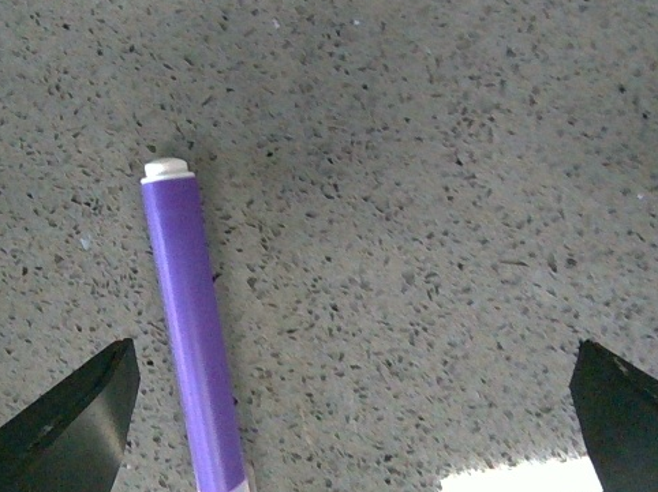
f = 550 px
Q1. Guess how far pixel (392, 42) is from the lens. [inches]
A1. About 6.2 in from the camera.

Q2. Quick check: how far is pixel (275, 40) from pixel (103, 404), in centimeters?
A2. Looks like 11.3 cm.

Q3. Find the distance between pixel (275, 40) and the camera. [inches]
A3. It's about 6.2 in away.

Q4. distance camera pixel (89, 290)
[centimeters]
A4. 16.0 cm from the camera.

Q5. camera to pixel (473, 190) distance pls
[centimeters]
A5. Close to 16.3 cm.

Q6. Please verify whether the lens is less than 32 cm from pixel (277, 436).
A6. Yes.

